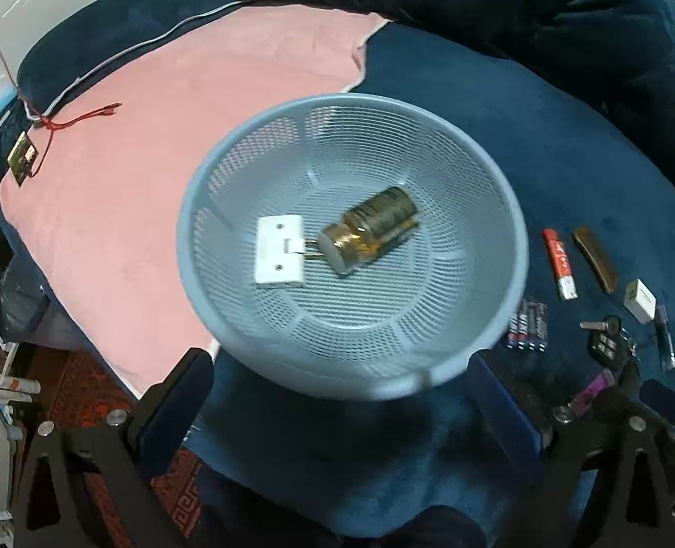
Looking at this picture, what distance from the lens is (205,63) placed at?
38.4cm

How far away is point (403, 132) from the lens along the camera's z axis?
0.863 feet

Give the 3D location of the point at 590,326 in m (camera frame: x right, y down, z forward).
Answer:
(0.274, 0.060, 0.244)

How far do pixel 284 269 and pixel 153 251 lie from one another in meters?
0.140

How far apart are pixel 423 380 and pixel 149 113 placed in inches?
18.05

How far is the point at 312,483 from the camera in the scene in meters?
0.196

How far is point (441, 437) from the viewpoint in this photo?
8.21 inches

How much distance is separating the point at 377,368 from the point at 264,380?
0.092m

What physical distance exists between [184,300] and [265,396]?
111 mm

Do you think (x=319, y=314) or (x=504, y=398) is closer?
(x=504, y=398)

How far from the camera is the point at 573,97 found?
1.388 ft

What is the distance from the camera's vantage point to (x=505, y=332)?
0.792ft

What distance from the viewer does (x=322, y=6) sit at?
0.487 m

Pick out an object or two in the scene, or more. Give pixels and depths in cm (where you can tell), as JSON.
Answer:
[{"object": "white cube charger", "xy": [640, 301]}, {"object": "pale blue mesh basket", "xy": [226, 173]}, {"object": "patterned rug", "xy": [82, 396]}, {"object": "red lighter", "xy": [561, 264], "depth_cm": 25.9}, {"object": "brown case", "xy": [595, 259], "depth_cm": 27.1}, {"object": "gold-capped glass bottle", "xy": [370, 230]}]

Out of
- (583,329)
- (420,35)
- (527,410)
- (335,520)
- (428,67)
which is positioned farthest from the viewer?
(420,35)

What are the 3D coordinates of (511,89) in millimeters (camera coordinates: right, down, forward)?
(309, -327, 405)

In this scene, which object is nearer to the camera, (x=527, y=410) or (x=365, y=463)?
(x=527, y=410)

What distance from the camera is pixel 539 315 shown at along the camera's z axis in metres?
0.241
